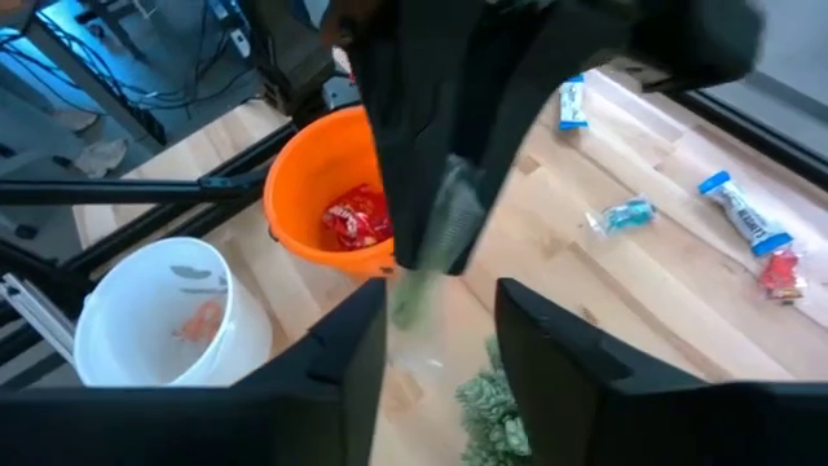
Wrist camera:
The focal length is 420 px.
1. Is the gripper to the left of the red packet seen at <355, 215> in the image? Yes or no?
no
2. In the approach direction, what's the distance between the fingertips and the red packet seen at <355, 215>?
approx. 303 mm
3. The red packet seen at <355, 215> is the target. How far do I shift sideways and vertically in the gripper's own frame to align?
left: 68 mm, down: 78 mm
